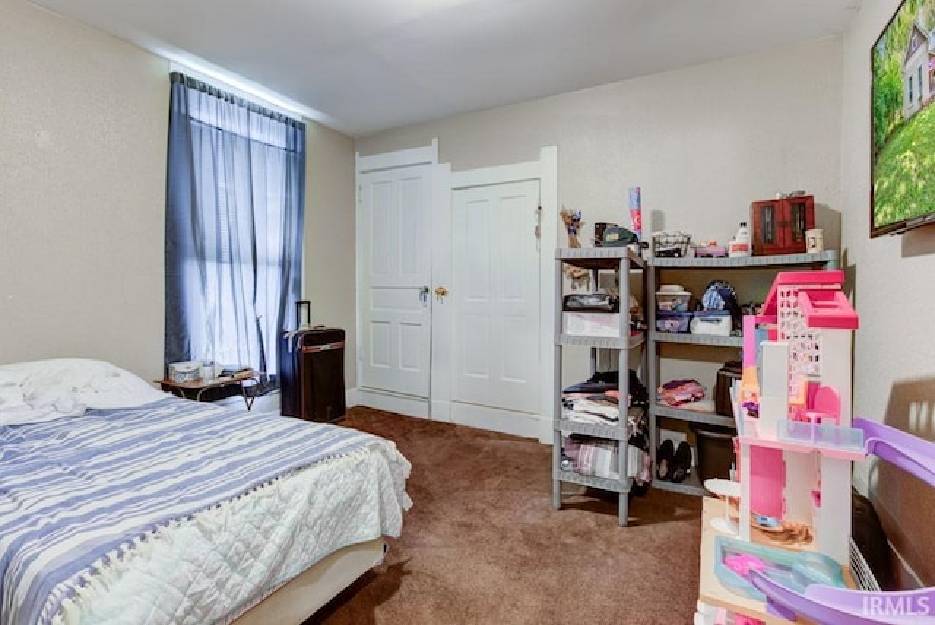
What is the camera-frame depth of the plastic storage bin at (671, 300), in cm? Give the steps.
Opposite edges: (655, 297), (691, 297)
Physical span parallel to the image plane ≈ 20.7 cm
Span in pixels = 691 - 655 = 36 px
Focal length ≈ 460 px
Depth = focal length · physical span / span in pixels = 460 · 20.7 / 36 = 264.5 cm
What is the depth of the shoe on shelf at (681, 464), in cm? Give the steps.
Opposite edges: (684, 440), (679, 483)
Physical span parallel to the image plane ≈ 24.7 cm
Span in pixels = √((684 - 679)² + (483 - 440)²) = 43 px
Depth = focal length · physical span / span in pixels = 460 · 24.7 / 43 = 264.2 cm
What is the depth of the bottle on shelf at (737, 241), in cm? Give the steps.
Opposite edges: (740, 222), (740, 257)
Physical span parallel to the image plane ≈ 18.3 cm
Span in pixels = 257 - 222 = 35 px
Depth = focal length · physical span / span in pixels = 460 · 18.3 / 35 = 240.5 cm
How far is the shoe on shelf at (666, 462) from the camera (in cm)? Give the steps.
Opposite edges: (666, 438), (664, 480)
Physical span parallel to the image plane ≈ 25.0 cm
Span in pixels = √((666 - 664)² + (480 - 438)²) = 42 px
Depth = focal length · physical span / span in pixels = 460 · 25.0 / 42 = 273.8 cm
